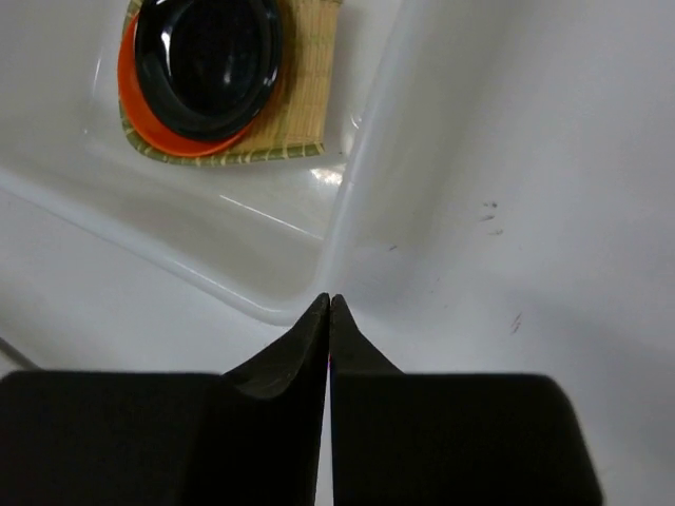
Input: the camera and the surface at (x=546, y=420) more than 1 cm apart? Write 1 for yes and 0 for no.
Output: 1
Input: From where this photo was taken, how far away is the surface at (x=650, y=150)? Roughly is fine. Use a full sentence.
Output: Seen from the camera, the surface at (x=650, y=150) lies at a depth of 30 cm.
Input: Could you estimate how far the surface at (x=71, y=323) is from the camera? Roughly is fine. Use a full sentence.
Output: The surface at (x=71, y=323) appears at a camera distance of 48 cm.
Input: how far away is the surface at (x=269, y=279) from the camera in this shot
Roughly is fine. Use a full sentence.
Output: The surface at (x=269, y=279) has a depth from the camera of 28 cm.
